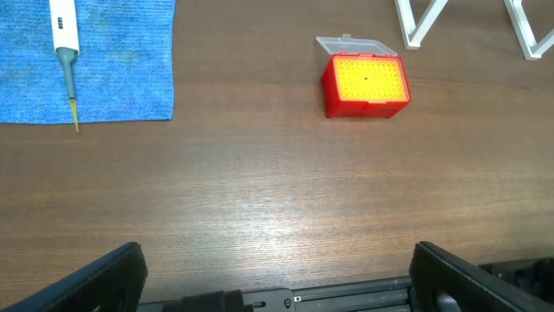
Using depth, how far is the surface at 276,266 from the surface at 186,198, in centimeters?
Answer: 15.8 cm
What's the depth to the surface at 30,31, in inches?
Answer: 17.1 in
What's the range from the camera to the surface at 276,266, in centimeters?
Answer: 38.6 cm
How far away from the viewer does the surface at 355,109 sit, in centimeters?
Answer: 44.7 cm
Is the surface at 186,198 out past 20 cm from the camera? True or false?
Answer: True
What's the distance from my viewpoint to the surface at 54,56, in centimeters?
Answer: 42.9 cm
